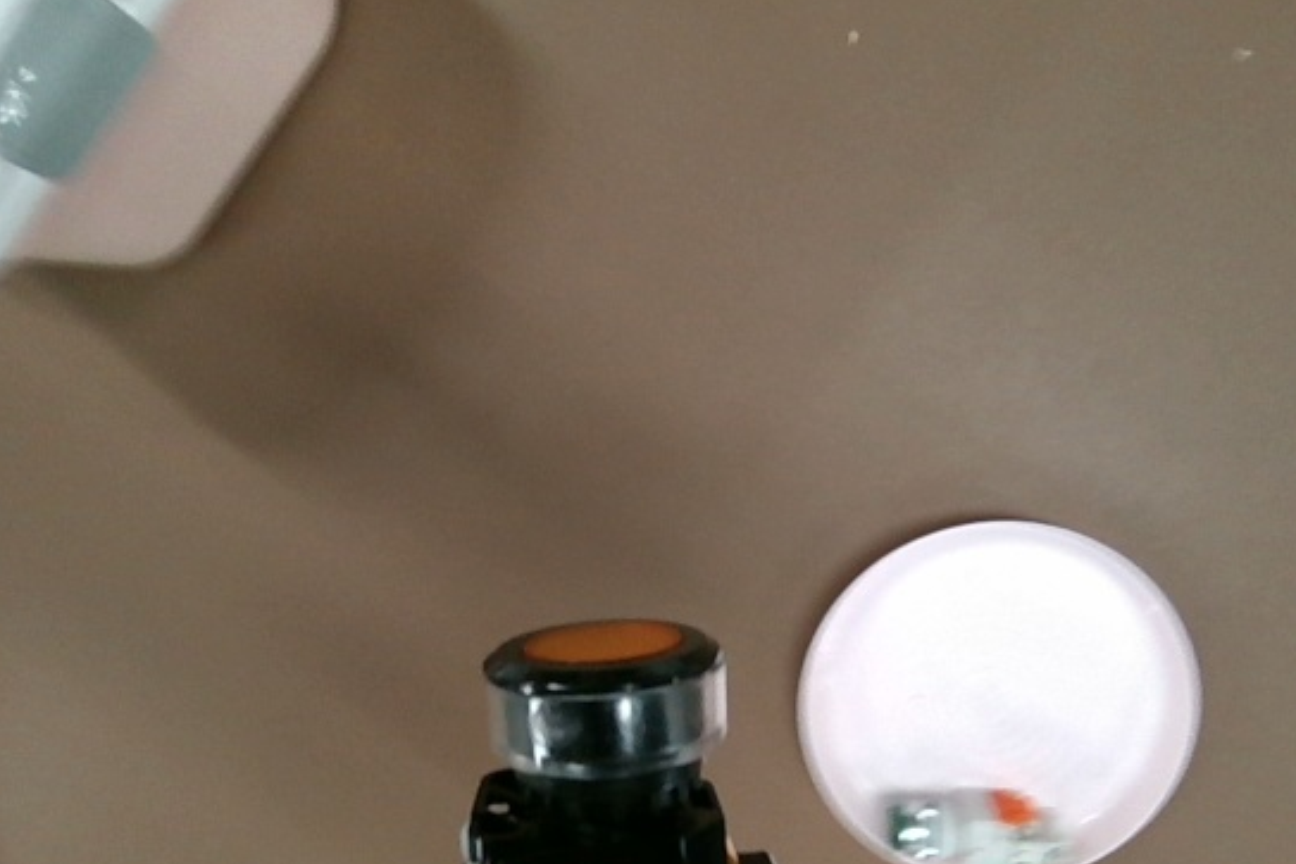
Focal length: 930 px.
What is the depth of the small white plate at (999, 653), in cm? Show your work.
Real size: about 19.0 cm
Edge pixels: (799, 703), (1199, 703)
Size in pixels = 1199 - 799 = 400 px
Distance from the camera = focal length * real size / size in pixels = 930 * 19.0 / 400 = 44.2 cm
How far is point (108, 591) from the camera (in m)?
0.521
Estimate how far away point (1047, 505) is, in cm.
44.3
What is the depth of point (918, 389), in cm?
44.2
